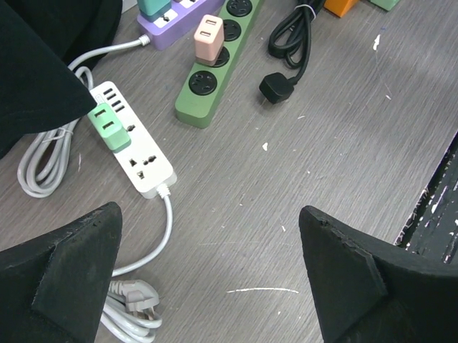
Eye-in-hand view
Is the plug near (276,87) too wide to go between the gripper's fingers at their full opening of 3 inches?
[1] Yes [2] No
2

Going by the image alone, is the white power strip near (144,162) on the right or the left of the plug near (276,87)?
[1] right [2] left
2

